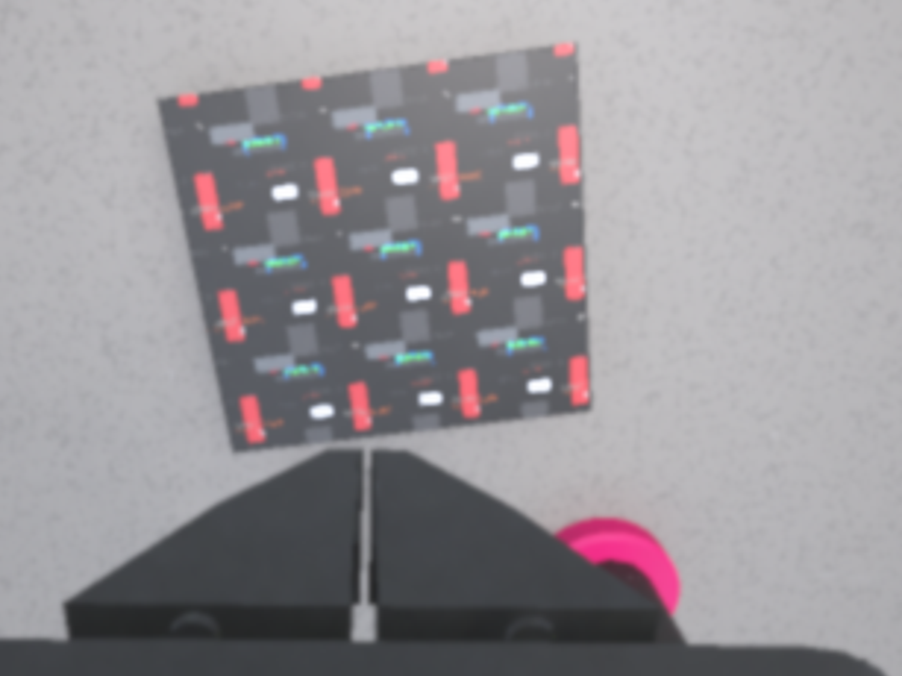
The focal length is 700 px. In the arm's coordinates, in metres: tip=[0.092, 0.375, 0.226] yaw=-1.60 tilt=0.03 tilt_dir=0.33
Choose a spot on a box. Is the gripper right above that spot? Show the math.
Box: at (389, 248)
Spot straight below the gripper: (376, 236)
Gap right in the picture ≈ 0.007 m
Gap up in the picture ≈ -0.005 m
Picture right, in the arm's axes = (cos(yaw), sin(yaw)) = (cos(-1.60), sin(-1.60)) = (-0.029, -1.000)
Picture up, in the arm's axes = (-sin(yaw), cos(yaw)) = (1.000, -0.029)
Move = gap right × picture right + gap up × picture up = 0.007 × (-0.029, -1.000) + (-0.005) × (1.000, -0.029) = (-0.005, -0.007) m
Goal = tip + move = (0.092, 0.375) + (-0.005, -0.007) = (0.087, 0.368) m
Distance to move = √((-0.005)² + (-0.007)²) = 0.009 m
Lined up (within 0.02 m)? 0.009 < 0.02, so yes
